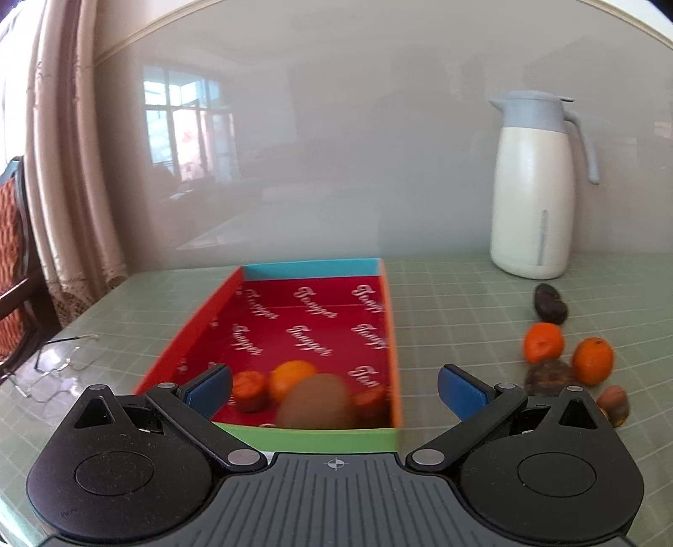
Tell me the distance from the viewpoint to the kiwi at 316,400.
7.0 inches

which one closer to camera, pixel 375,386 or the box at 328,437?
the box at 328,437

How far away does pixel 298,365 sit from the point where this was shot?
8.9 inches

